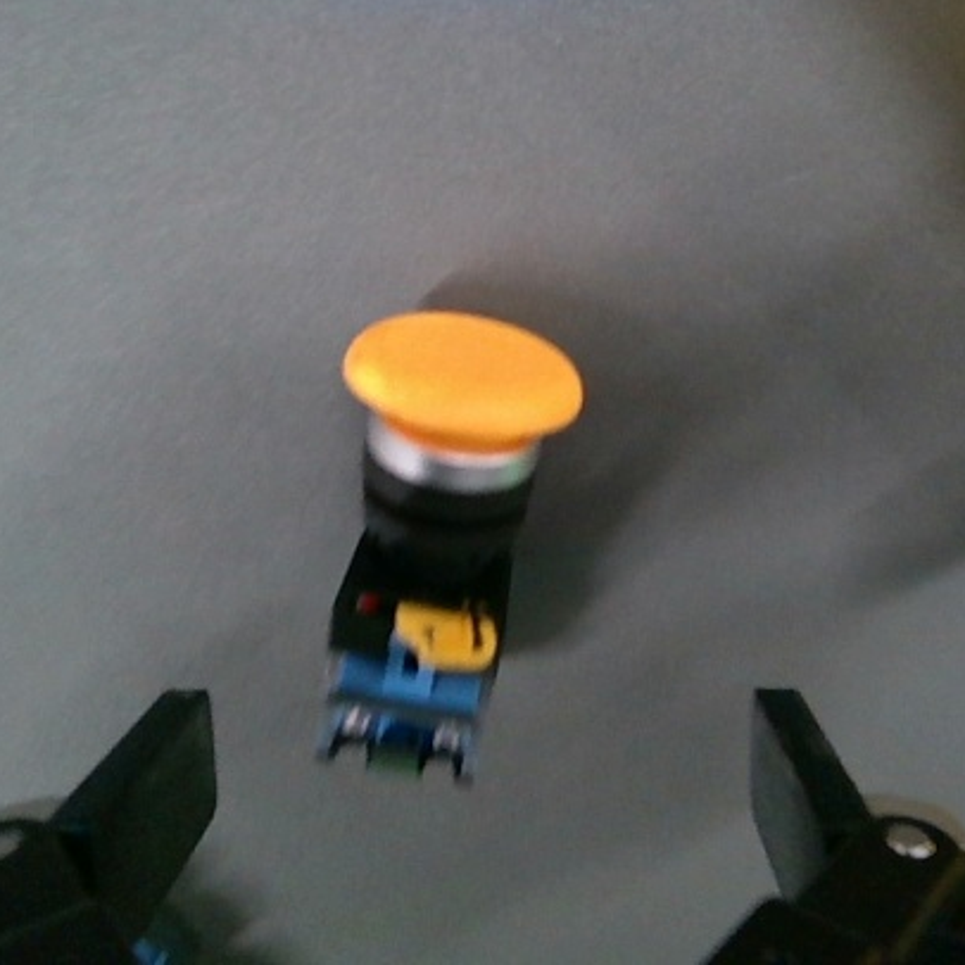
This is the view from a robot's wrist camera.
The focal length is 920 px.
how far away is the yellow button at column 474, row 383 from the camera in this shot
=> Approximately 144 millimeters.
